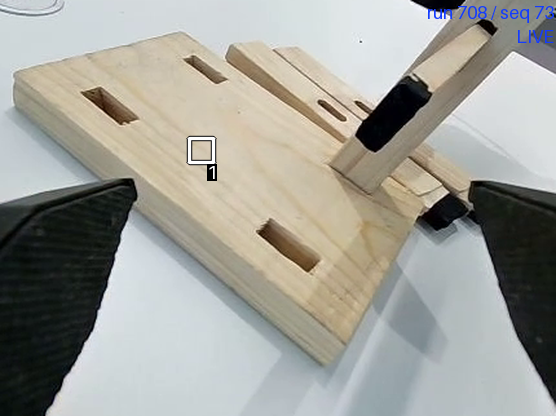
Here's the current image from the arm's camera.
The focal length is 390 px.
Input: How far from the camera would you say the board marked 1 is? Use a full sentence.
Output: From the lens, the board marked 1 is about 9.2 inches away.
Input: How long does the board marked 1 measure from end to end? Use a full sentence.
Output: The maximum extent of the board marked 1 is roughly 9.1 inches.
